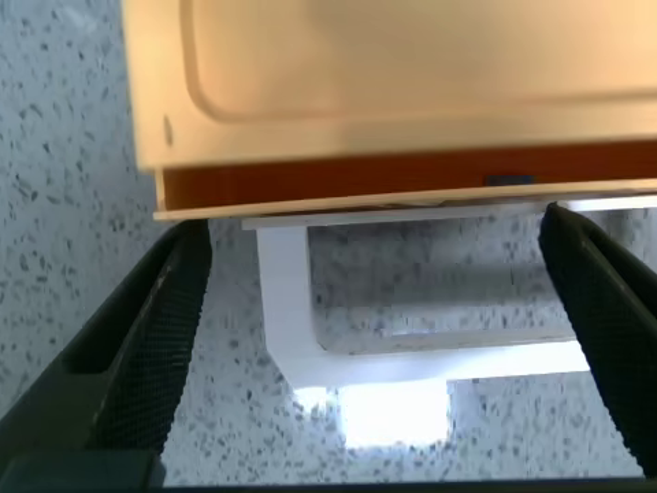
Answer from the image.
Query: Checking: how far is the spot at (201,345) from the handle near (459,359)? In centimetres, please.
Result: 10.2 cm
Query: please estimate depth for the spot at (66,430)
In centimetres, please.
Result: 6.2 cm
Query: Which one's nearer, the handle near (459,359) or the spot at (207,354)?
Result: The handle near (459,359)
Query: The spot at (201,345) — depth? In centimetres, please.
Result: 18.0 cm
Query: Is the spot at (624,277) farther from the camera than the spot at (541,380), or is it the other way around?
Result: The spot at (541,380)
